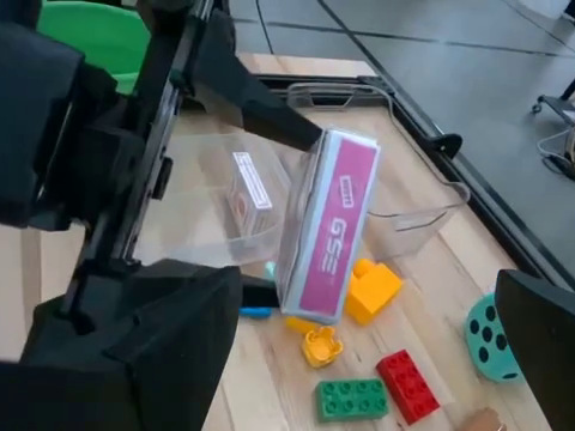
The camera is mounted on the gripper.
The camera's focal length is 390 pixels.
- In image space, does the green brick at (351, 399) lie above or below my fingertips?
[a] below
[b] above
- a
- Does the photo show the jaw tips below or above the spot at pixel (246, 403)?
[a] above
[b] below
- a
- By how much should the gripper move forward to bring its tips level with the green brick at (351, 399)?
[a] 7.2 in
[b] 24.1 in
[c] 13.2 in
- a
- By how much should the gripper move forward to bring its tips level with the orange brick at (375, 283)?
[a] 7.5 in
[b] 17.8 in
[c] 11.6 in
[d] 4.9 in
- c
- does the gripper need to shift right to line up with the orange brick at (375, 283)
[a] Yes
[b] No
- a
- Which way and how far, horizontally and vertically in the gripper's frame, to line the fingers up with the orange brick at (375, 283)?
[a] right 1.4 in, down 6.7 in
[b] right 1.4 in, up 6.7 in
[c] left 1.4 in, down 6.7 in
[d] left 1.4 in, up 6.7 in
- a
